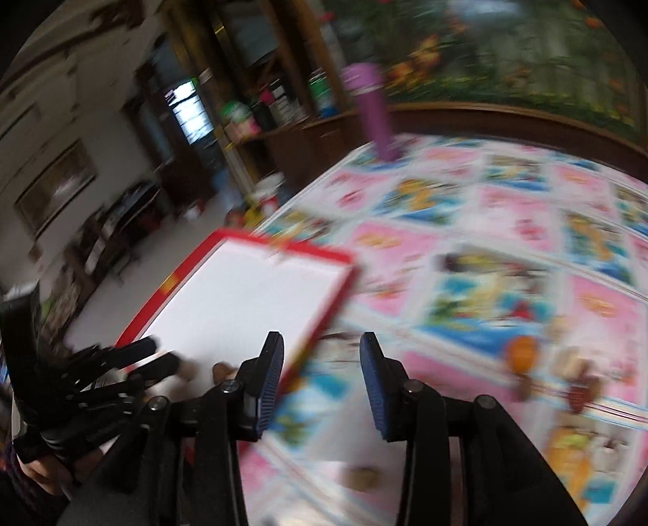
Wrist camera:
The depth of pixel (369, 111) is 17.1 in.
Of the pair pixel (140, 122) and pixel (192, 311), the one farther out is pixel (140, 122).
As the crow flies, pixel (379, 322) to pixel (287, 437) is 5.3 in.
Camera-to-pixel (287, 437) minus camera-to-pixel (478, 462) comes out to 4.9 in.
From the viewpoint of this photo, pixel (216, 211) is 112.1 in away.
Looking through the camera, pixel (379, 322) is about 9.0 in away.
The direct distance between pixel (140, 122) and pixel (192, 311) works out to 195.3 in.
